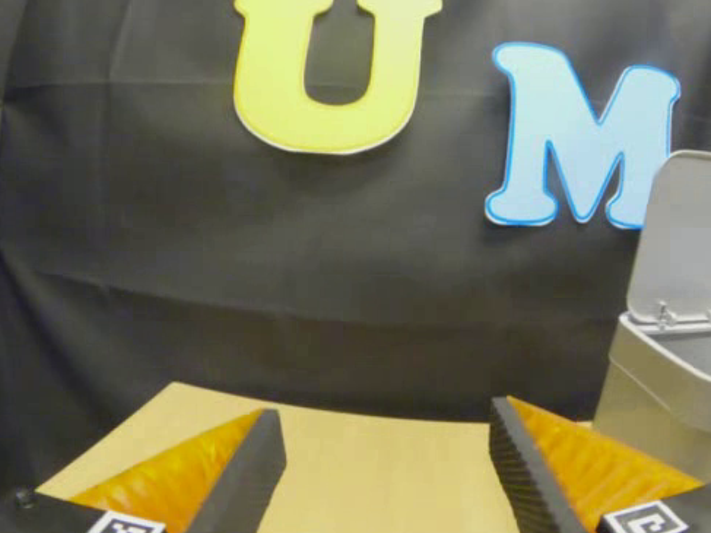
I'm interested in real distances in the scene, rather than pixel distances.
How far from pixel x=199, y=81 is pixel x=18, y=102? Roughly 41.5 centimeters.
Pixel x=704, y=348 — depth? Its depth is about 42.9 centimeters.
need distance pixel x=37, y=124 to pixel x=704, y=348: My estimate is 112.6 centimeters.
